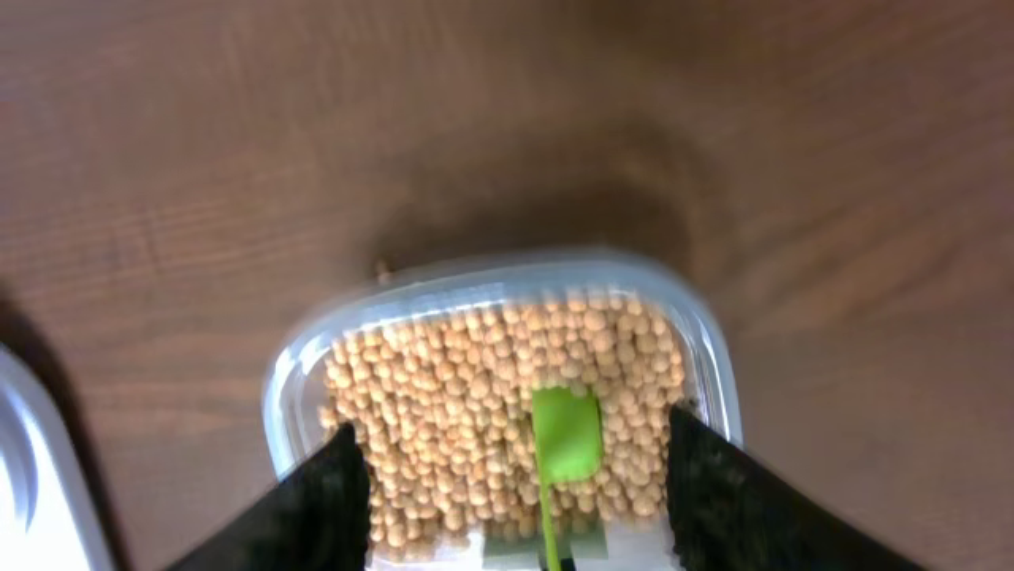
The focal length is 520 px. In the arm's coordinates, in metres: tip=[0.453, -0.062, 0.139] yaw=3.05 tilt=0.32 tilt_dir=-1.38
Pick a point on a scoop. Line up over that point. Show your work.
Scoop: pixel (564, 413)
Spot straight below the gripper: (525, 354)
Error right in the picture ≈ 0.014 m
Error up in the picture ≈ -0.022 m
Picture right, in the arm's axes = (cos(yaw), sin(yaw)) = (cos(3.05), sin(3.05)) = (-0.996, 0.091)
Picture up, in the arm's axes = (-sin(yaw), cos(yaw)) = (-0.091, -0.996)
Move = error right × picture right + error up × picture up = 0.014 × (-0.996, 0.091) + (-0.022) × (-0.091, -0.996) = (-0.012, 0.023) m
New position = tip + move = (0.453, -0.062) + (-0.012, 0.023) = (0.441, -0.039) m
Length of the move = √((-0.012)² + 0.023²) = 0.026 m
Lined up already (within 0.02 m)? 0.026 ≥ 0.02, so no
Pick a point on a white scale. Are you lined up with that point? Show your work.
White scale: pixel (51, 530)
Spot straight below the gripper: (525, 354)
Error right in the picture ≈ -0.243 m
Error up in the picture ≈ -0.112 m
Picture right, in the arm's axes = (cos(yaw), sin(yaw)) = (cos(3.05), sin(3.05)) = (-0.996, 0.091)
Picture up, in the arm's axes = (-sin(yaw), cos(yaw)) = (-0.091, -0.996)
Move = error right × picture right + error up × picture up = -0.243 × (-0.996, 0.091) + (-0.112) × (-0.091, -0.996) = (0.252, 0.089) m
New position = tip + move = (0.453, -0.062) + (0.252, 0.089) = (0.705, 0.027) m
Length of the move = √(0.252² + 0.089²) = 0.267 m
Lined up (within 0.02 m)? 0.267 ≥ 0.02, so no
